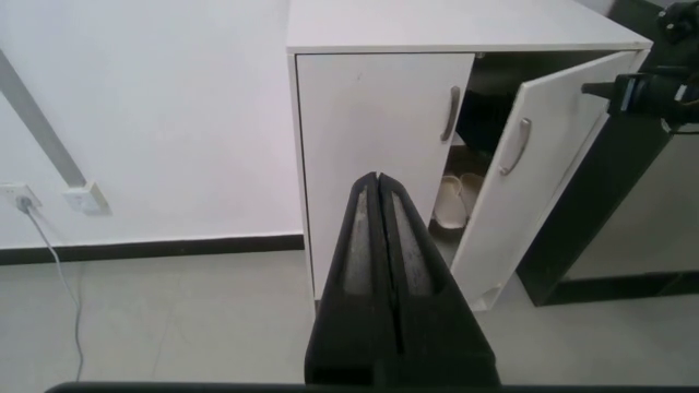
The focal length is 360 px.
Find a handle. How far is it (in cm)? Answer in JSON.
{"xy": [506, 167], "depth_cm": 51.8}
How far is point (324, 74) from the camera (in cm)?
44.1
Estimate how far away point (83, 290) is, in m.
0.978
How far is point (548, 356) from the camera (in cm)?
90.8
